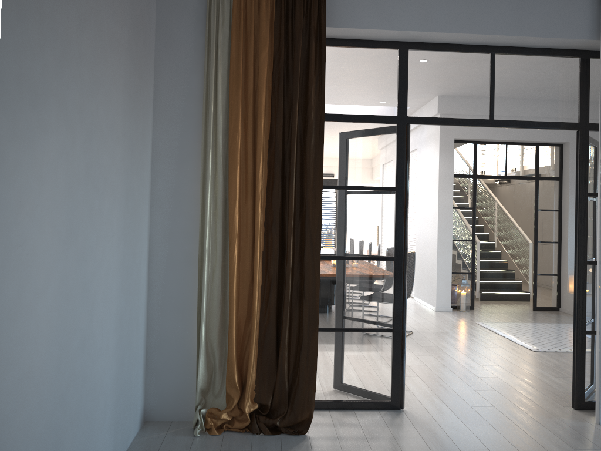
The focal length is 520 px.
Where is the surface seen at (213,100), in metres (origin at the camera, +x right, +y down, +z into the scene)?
(-0.58, -0.74, 3.46)

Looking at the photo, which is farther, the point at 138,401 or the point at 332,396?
the point at 332,396

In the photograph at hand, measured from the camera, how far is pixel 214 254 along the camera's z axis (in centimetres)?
345

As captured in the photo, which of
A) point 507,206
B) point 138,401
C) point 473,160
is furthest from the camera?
point 507,206

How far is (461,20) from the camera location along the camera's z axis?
12.0 ft

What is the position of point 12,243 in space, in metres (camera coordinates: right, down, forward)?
(-0.90, 0.10, 1.62)

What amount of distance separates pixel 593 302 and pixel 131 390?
3.33 m

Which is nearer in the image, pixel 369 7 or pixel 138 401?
pixel 138 401

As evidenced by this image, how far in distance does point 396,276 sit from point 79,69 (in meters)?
2.55

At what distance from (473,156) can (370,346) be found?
540 centimetres

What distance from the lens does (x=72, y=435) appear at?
7.12 feet

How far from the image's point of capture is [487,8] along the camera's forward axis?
3664 mm

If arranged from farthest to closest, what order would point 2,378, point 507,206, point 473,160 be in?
point 507,206 > point 473,160 > point 2,378

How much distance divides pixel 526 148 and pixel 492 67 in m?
5.04

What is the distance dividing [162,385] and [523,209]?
36.5 ft

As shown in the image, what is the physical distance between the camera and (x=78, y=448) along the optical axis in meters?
2.25

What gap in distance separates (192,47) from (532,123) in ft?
8.31

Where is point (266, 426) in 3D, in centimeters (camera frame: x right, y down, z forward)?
(-22, 137, 334)

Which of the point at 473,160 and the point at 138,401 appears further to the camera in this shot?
the point at 473,160

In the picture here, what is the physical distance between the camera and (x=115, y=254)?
272cm

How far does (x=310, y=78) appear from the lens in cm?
344

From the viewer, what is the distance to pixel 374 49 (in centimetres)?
383

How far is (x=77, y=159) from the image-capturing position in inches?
84.5
